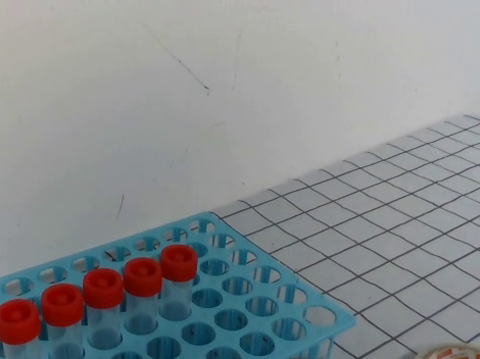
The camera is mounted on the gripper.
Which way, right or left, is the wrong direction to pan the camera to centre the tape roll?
left
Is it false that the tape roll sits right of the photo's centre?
no
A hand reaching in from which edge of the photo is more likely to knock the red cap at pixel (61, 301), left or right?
left
